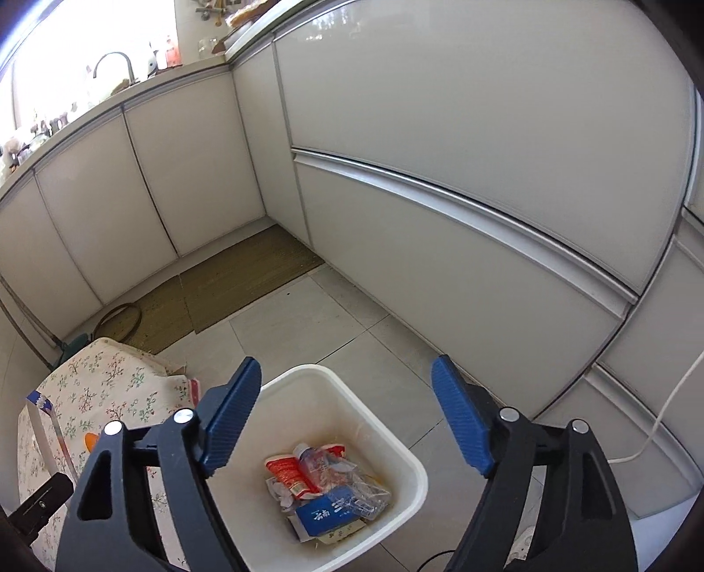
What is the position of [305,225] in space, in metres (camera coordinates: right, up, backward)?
(-0.119, 0.191, -0.763)

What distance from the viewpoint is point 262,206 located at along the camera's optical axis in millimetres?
1033

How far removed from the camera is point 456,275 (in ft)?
1.254

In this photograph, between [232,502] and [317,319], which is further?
[317,319]

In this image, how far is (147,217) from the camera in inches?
29.41

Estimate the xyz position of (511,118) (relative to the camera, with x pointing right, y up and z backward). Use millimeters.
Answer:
(166, 174, -194)

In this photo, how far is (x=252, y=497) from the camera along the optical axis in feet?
1.051

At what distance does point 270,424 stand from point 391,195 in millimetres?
385

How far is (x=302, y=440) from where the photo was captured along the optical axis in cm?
38.3

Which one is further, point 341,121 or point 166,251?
point 166,251

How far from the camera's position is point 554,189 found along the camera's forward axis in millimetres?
197

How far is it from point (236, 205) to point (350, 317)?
2.105ft

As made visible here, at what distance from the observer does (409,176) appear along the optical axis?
36.4cm

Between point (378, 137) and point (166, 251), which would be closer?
point (378, 137)

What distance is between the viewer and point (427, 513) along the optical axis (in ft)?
1.177

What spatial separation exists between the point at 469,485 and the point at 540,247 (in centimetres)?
44.5

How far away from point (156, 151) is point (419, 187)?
858mm

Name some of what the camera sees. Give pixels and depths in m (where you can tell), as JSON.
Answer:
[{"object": "brown mat", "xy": [247, 277], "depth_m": 0.902}, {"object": "white cable", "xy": [657, 422]}, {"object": "tiled floor", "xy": [308, 326], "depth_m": 0.721}, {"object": "red tube", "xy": [288, 473], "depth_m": 0.354}, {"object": "blue box", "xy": [326, 513], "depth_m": 0.318}, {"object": "bin", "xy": [416, 467], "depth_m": 0.218}]
